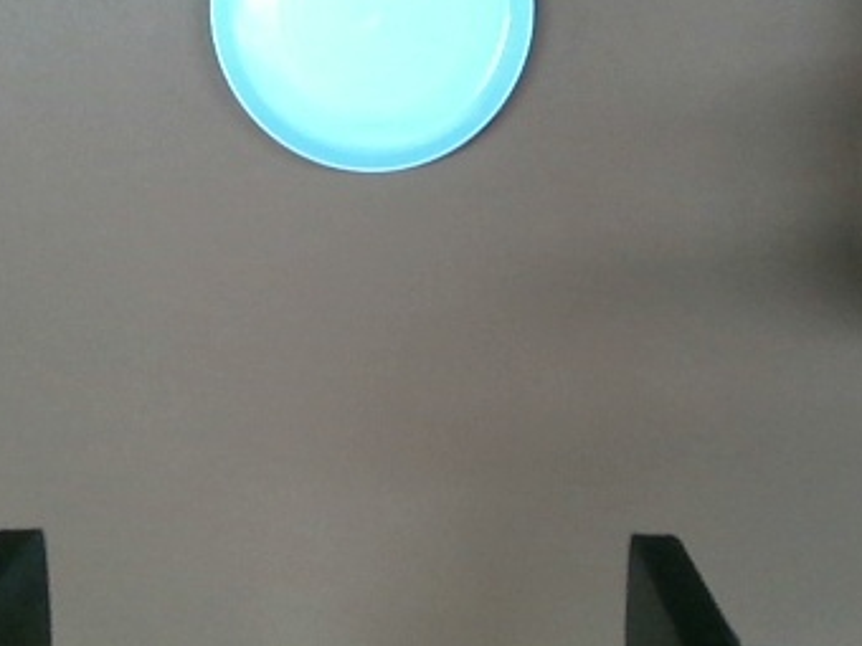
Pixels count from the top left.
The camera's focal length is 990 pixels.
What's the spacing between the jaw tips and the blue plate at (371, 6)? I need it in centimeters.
I'd put it at 44.6 cm.
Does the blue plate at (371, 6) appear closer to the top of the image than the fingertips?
Yes.
